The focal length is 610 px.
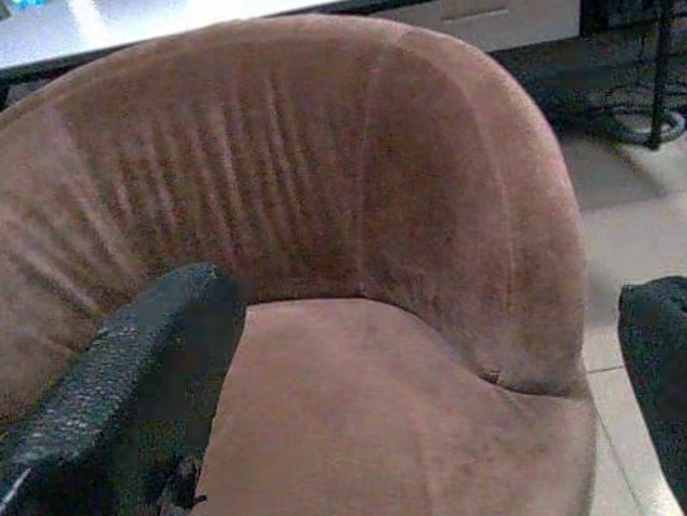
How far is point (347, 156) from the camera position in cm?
77.9

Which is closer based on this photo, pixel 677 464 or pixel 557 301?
pixel 677 464

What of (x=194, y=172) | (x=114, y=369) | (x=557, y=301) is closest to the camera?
(x=114, y=369)

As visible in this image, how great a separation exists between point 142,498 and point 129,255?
2.759 feet

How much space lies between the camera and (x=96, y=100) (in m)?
0.841

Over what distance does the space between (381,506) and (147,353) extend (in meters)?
0.569

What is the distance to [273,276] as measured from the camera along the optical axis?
878 mm

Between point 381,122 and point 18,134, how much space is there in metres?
0.484

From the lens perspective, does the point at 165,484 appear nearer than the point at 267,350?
Yes

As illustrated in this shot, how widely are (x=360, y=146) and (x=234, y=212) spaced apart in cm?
20.5

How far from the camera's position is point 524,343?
2.054ft

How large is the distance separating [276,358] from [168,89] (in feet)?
1.286

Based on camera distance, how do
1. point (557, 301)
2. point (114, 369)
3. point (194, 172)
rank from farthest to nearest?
point (194, 172)
point (557, 301)
point (114, 369)

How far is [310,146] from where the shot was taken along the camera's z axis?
79.6 centimetres

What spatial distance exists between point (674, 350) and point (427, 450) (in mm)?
582

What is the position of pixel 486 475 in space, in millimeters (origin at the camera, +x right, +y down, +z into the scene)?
(145, 220, 603)

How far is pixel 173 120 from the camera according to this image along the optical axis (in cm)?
83.1

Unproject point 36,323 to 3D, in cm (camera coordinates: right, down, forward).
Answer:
(-39.9, 8.6, 80.7)

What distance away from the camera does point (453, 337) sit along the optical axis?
2.384 ft

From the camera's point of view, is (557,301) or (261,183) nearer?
(557,301)

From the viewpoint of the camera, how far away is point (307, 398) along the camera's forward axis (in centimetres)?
71.2

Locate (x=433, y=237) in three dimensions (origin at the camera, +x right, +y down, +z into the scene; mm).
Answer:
(103, -23, 688)

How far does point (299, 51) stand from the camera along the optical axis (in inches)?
31.54
